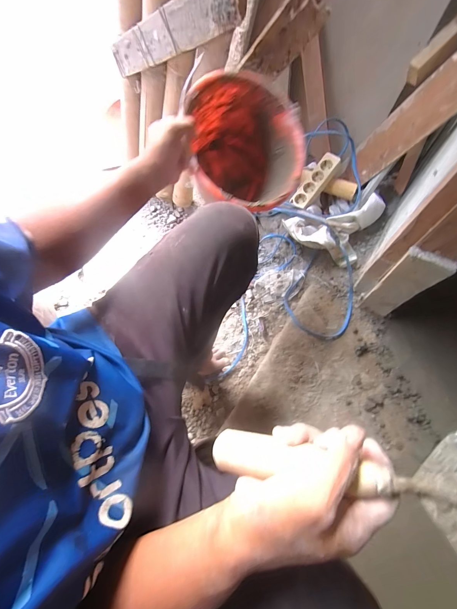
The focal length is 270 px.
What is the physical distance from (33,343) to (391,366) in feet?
2.677

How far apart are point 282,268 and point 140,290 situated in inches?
23.87

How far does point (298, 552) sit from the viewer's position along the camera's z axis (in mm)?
167

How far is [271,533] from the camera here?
17.2cm

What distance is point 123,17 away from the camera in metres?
0.704

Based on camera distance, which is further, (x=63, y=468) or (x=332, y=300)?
(x=332, y=300)

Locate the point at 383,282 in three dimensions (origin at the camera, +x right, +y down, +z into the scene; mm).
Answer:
(398, -56, 667)

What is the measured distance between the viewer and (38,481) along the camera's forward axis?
0.207 meters

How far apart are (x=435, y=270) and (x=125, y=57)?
90.1 cm

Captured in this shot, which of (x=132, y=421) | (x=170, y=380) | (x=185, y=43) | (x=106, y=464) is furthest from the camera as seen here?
(x=185, y=43)

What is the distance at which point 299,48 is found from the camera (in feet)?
2.199

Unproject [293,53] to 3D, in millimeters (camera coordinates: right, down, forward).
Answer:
(164, -618, 683)

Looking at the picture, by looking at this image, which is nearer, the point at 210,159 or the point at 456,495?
the point at 456,495

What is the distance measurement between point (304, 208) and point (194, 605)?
87.9 centimetres

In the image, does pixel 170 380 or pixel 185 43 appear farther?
pixel 185 43

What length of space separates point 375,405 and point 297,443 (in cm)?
61.3

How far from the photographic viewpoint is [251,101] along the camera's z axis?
20.99 inches

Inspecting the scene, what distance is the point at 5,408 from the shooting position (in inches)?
7.86

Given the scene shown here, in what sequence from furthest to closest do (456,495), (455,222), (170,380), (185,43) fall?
(185,43)
(455,222)
(170,380)
(456,495)

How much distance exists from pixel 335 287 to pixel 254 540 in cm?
75.3

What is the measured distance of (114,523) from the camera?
24.8cm

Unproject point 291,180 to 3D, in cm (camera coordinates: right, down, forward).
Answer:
(12.7, -24.6, 53.8)

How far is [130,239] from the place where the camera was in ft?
3.502
